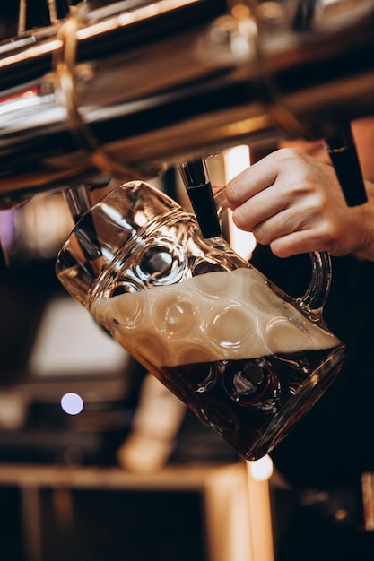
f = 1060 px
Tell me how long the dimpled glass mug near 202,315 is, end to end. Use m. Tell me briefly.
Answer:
close to 0.182 m
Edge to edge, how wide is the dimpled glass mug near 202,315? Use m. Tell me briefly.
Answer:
Roughly 0.121 m.
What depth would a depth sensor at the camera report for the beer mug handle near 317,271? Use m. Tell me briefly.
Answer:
0.692 m or so.
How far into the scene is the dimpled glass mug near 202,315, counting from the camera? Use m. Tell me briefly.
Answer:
I'd estimate 0.643 m.
